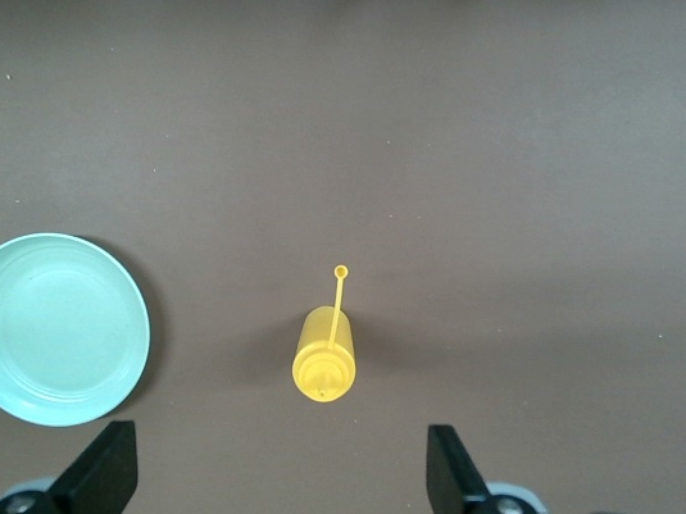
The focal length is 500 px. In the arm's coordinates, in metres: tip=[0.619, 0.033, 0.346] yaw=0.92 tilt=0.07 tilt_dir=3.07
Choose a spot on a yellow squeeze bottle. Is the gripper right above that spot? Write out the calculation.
Yellow squeeze bottle: at (325, 355)
Spot straight below the gripper: (318, 293)
Offset right in the image ≈ 0.009 m
Offset up in the image ≈ -0.026 m
Image right, in the arm's axes = (cos(yaw), sin(yaw)) = (cos(0.92), sin(0.92)) = (0.606, 0.796)
Image up, in the arm's axes = (-sin(yaw), cos(yaw)) = (-0.796, 0.606)
Move = offset right × image right + offset up × image up = 0.009 × (0.606, 0.796) + (-0.026) × (-0.796, 0.606) = (0.026, -0.009) m
Target = tip + move = (0.619, 0.033) + (0.026, -0.009) = (0.645, 0.024) m
Length of the move = √(0.026² + (-0.009)²) = 0.028 m
Lined up (within 0.02 m)? 0.028 ≥ 0.02, so no
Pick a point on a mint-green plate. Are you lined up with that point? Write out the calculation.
Mint-green plate: at (51, 315)
Spot straight below the gripper: (318, 293)
Offset right in the image ≈ -0.278 m
Offset up in the image ≈ -0.021 m
Image right, in the arm's axes = (cos(yaw), sin(yaw)) = (cos(0.92), sin(0.92)) = (0.606, 0.796)
Image up, in the arm's axes = (-sin(yaw), cos(yaw)) = (-0.796, 0.606)
Move = offset right × image right + offset up × image up = -0.278 × (0.606, 0.796) + (-0.021) × (-0.796, 0.606) = (-0.152, -0.234) m
Target = tip + move = (0.619, 0.033) + (-0.152, -0.234) = (0.467, -0.201) m
Length of the move = √((-0.152)² + (-0.234)²) = 0.279 m
Lined up (within 0.02 m)? 0.279 ≥ 0.02, so no
